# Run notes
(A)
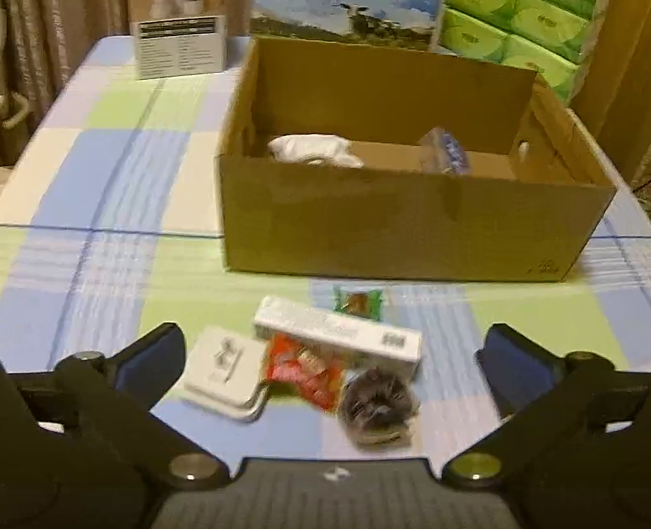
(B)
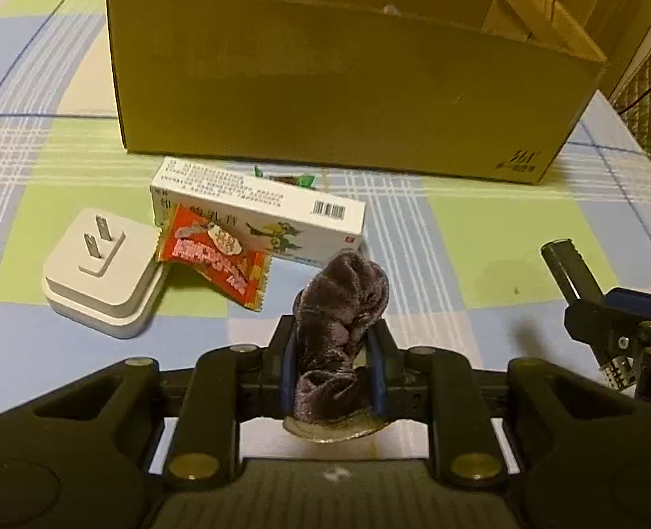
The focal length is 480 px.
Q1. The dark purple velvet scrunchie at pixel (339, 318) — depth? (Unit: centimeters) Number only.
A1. 14.1

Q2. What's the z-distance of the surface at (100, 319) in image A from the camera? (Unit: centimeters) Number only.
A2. 38.5

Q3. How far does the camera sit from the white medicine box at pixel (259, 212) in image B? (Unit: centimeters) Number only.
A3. 26.9

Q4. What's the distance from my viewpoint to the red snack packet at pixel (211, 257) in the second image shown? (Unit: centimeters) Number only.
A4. 25.8

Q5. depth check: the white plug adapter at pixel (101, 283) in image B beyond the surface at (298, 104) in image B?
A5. no

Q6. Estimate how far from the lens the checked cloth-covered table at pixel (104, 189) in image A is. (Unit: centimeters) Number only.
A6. 48.5

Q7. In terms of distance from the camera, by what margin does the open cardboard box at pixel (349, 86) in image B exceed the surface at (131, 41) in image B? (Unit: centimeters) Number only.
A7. 4.1

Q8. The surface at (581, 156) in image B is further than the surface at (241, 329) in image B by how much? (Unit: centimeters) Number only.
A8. 16.1

